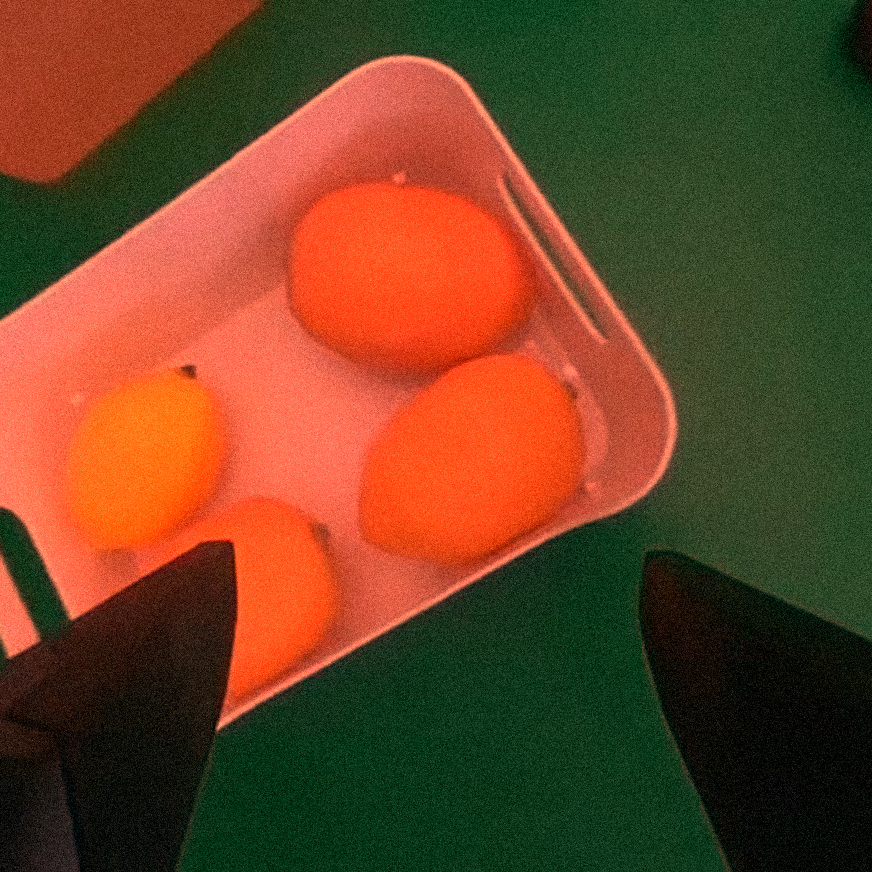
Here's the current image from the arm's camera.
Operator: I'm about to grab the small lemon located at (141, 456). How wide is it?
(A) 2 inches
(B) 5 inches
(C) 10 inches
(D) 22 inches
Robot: (A)
